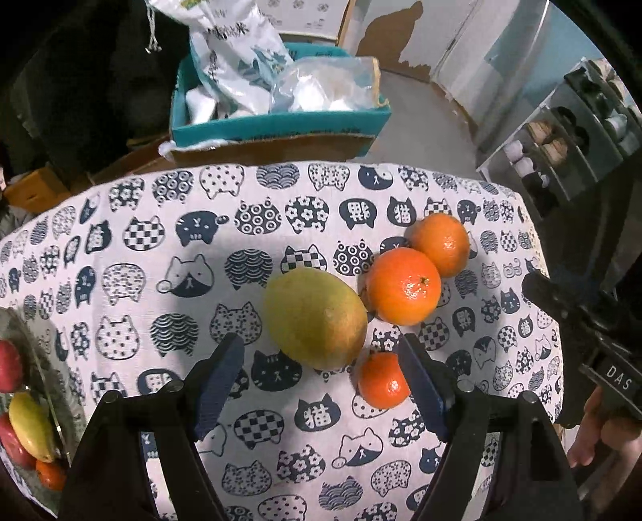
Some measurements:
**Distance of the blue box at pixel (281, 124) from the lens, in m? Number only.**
0.305

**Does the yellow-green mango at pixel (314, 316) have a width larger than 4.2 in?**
No

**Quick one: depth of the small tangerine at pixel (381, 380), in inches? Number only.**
6.6

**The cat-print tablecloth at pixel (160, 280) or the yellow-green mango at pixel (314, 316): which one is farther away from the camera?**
cat-print tablecloth

